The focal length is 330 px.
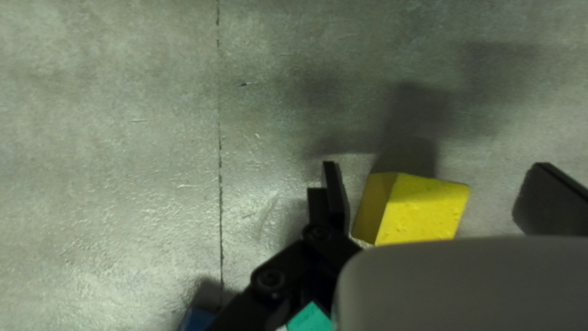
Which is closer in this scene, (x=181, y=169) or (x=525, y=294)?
(x=525, y=294)

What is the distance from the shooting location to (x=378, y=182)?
16.5cm

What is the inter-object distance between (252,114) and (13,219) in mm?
126

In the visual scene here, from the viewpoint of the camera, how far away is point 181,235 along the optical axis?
171mm

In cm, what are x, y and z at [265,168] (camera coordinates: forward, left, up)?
(16.7, 1.5, -0.1)

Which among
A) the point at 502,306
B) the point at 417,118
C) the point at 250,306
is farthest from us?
the point at 417,118

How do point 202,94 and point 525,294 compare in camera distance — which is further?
point 202,94

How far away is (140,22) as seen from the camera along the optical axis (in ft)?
0.471

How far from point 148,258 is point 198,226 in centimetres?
3.1

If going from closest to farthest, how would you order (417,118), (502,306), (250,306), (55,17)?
(502,306), (250,306), (55,17), (417,118)

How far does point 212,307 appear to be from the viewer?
184mm

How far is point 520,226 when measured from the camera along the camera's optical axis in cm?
14.9

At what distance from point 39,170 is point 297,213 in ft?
0.411

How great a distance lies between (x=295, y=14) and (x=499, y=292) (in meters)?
0.134

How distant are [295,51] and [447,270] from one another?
11.8 centimetres

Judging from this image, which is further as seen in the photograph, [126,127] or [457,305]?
[126,127]

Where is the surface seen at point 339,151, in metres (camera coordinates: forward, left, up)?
(0.171, -0.024, 0.008)

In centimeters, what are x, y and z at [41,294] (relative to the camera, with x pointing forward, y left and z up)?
(16.9, 13.0, -6.6)

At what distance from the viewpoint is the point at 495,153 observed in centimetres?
18.4

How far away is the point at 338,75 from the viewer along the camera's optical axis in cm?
16.1

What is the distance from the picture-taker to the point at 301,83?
0.524 ft

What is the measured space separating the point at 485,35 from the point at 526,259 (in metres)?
0.133

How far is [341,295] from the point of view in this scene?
0.074 meters
